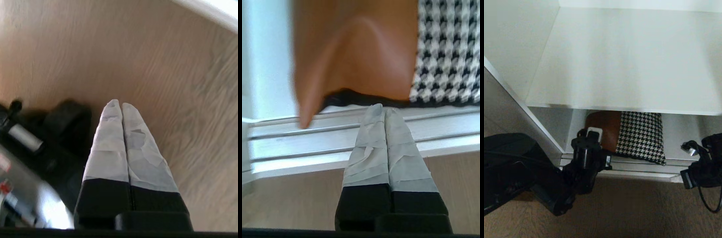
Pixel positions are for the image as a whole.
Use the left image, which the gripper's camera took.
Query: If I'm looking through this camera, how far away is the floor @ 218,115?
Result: 409 mm
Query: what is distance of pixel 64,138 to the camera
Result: 444 mm
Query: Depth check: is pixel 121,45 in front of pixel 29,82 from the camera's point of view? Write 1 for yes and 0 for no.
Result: 1
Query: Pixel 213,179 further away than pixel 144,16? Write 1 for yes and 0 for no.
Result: 1
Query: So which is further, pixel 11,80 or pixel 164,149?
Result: pixel 11,80
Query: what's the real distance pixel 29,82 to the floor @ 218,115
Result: 511 mm
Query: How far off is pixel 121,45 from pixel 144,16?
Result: 69 mm
